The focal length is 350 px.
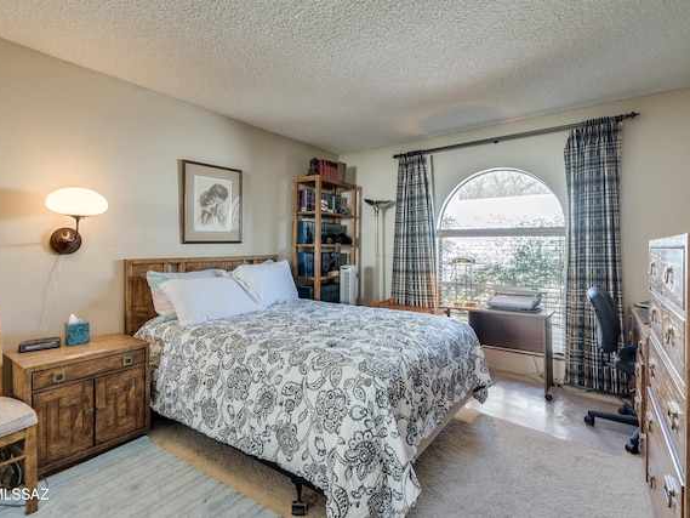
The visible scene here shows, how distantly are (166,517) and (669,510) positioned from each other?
203 centimetres

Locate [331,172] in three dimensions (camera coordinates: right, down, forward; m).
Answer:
(-0.17, -1.06, 4.38)

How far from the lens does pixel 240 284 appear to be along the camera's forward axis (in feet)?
10.3

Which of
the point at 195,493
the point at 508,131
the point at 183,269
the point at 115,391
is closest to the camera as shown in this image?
the point at 195,493

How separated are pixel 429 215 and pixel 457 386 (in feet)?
7.35

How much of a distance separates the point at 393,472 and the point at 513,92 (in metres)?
3.01

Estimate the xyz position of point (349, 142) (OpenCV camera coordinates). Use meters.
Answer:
(0.05, -1.44, 4.41)

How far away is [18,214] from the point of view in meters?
2.20

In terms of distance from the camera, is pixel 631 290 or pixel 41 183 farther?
pixel 631 290

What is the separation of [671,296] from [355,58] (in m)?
2.17

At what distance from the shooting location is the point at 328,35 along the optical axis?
2167 millimetres

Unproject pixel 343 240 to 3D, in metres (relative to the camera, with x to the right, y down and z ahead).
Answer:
(-0.02, -0.23, 4.56)

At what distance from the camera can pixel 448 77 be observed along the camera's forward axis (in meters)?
2.73

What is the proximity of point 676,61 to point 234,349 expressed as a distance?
11.6 ft

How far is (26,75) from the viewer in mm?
2223

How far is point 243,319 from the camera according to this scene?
2623mm

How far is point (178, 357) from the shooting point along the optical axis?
90.4 inches

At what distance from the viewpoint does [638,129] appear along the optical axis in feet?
10.3

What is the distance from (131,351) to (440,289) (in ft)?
10.6

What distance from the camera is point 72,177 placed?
2446mm

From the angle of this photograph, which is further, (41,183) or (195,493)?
(41,183)

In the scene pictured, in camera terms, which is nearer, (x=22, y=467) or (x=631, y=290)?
(x=22, y=467)

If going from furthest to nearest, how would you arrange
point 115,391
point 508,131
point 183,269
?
point 508,131, point 183,269, point 115,391
